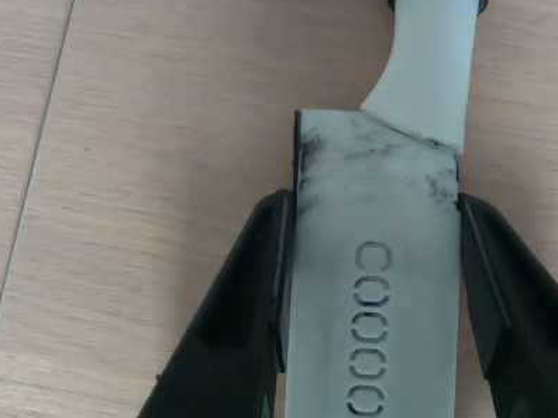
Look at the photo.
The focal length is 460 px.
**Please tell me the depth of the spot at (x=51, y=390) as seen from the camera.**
Approx. 143 millimeters

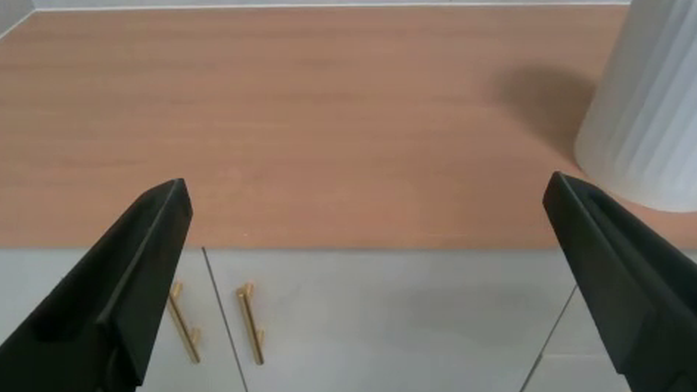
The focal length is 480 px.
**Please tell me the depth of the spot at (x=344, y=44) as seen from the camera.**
Approx. 685 millimeters

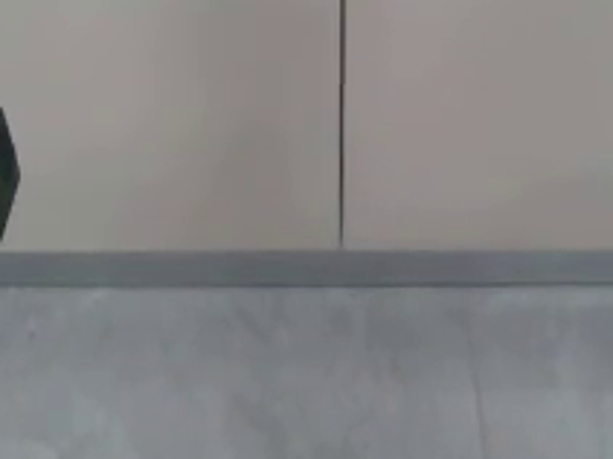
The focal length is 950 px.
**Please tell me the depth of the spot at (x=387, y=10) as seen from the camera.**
Approx. 596 millimeters

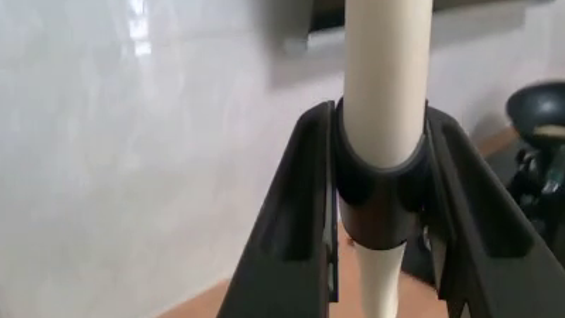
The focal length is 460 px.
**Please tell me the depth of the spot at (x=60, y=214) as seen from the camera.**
Approx. 531 millimeters

